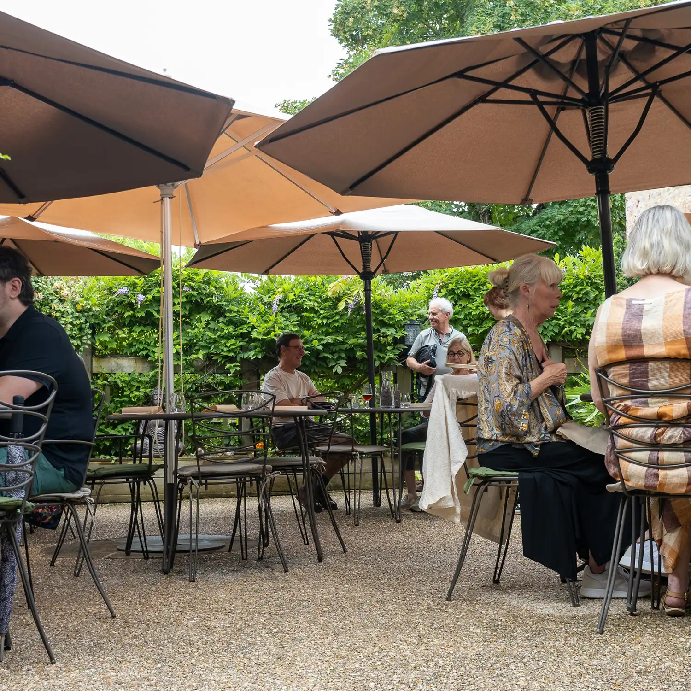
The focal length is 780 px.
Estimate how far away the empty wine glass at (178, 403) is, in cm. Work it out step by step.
Endpoints: (177, 391), (177, 412)
Physical size: about 11.2 cm
Apparent size = 412 - 391 = 21 px
Distance from the camera = focal length * physical size / apparent size = 780 * 11.2 / 21 = 416.0 cm
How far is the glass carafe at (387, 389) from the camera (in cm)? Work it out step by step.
Endpoints: (386, 371), (386, 407)
Physical size: about 25.6 cm
Apparent size = 407 - 371 = 36 px
Distance from the camera = focal length * physical size / apparent size = 780 * 25.6 / 36 = 554.7 cm
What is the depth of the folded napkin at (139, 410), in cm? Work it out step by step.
Endpoints: (121, 410), (163, 409)
Physical size: about 22.4 cm
Apparent size = sqrt((163 - 121)^2 + (410 - 409)^2) = 42 px
Distance from the camera = focal length * physical size / apparent size = 780 * 22.4 / 42 = 416.0 cm
